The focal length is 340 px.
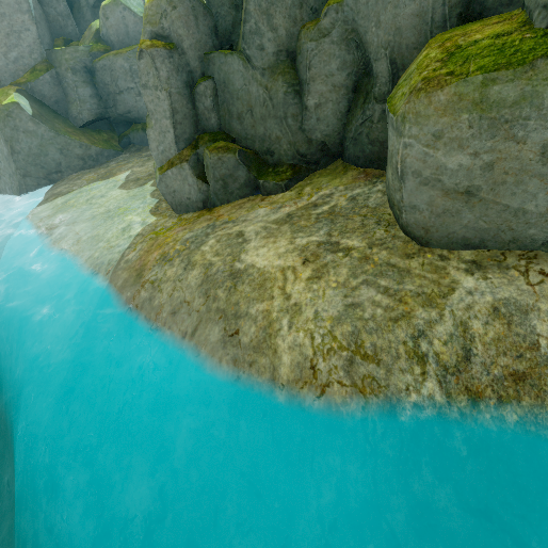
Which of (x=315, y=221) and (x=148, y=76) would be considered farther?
(x=148, y=76)

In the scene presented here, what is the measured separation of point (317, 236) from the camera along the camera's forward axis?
22.2ft

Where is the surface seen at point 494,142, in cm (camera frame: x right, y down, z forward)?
(279, -169, 431)

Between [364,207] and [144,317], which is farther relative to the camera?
[144,317]

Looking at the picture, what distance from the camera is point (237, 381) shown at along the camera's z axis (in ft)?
19.3

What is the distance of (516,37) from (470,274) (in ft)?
10.5

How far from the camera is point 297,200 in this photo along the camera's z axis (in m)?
8.28

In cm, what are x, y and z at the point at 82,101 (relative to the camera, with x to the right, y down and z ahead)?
(-1261, -1136, 2119)

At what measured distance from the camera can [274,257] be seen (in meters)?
6.60

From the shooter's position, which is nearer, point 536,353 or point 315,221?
point 536,353

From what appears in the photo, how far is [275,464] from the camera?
5425 mm

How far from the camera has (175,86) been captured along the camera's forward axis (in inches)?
360

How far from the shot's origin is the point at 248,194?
387 inches

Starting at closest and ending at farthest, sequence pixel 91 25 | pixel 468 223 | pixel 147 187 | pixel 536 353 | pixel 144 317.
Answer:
pixel 536 353 → pixel 468 223 → pixel 144 317 → pixel 147 187 → pixel 91 25

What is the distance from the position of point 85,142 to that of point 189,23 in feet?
53.4

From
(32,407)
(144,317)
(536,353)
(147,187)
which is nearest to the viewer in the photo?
(536,353)

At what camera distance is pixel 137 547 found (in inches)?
234

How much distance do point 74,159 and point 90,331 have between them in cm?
1730

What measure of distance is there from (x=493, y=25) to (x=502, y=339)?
14.9 ft

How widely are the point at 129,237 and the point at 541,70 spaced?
1030cm

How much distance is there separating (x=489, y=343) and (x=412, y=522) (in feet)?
8.51

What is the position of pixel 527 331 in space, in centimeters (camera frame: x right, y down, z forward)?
(328, 72, 463)

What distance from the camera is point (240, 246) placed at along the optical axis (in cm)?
733
